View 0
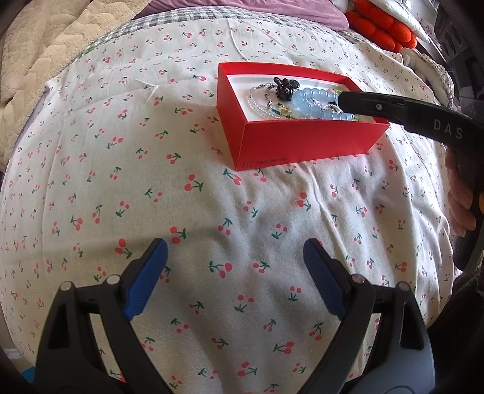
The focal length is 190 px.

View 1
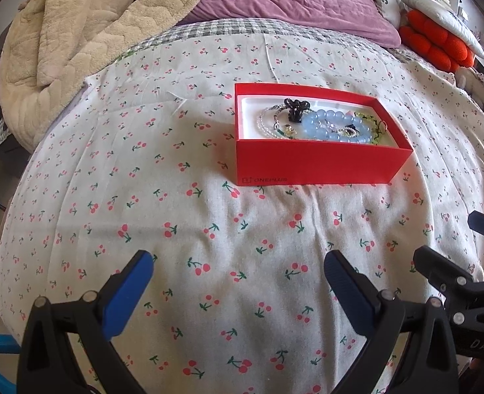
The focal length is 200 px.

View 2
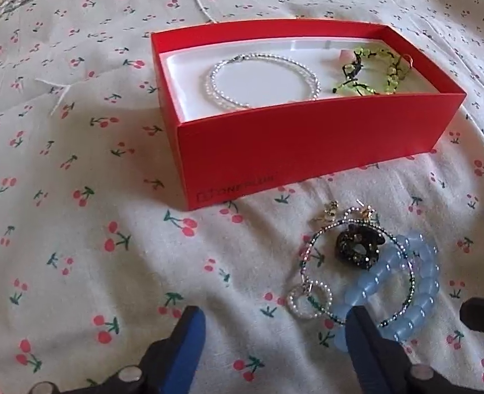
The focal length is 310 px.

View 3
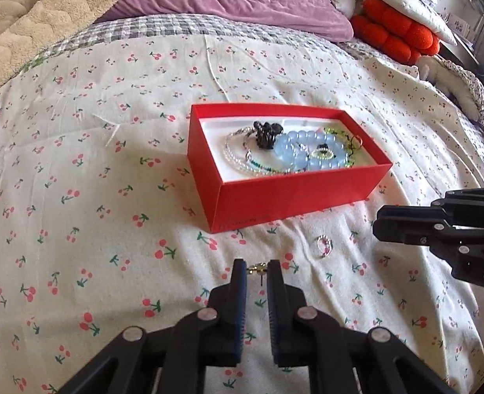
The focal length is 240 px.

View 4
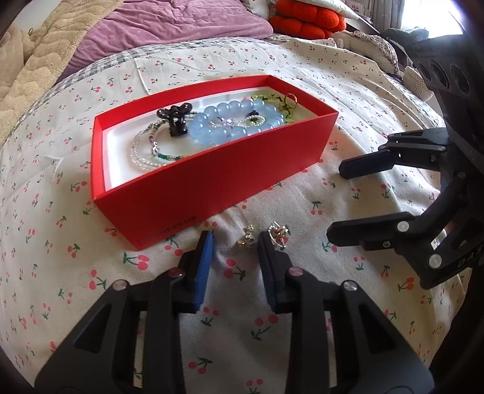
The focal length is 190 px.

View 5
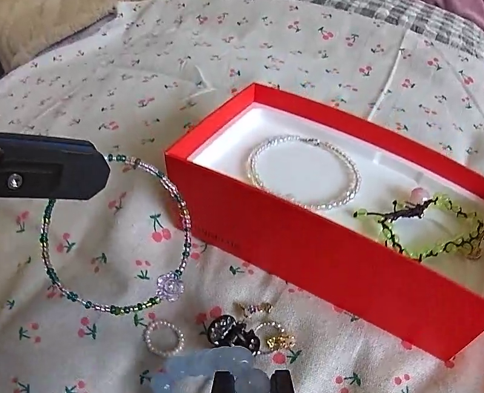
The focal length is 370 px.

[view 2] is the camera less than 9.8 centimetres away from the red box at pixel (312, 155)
no

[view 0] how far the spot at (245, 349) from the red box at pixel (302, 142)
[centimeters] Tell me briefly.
Going straight from the spot at (245, 349) to the red box at pixel (302, 142) covers 17 centimetres.

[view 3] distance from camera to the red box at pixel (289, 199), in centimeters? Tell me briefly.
The red box at pixel (289, 199) appears at a camera distance of 18 centimetres.

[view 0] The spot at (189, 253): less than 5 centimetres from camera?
no

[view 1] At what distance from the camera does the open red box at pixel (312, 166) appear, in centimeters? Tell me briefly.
The open red box at pixel (312, 166) lies at roughly 17 centimetres from the camera.

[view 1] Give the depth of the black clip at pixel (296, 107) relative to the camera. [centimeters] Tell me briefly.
The black clip at pixel (296, 107) lies at roughly 18 centimetres from the camera.

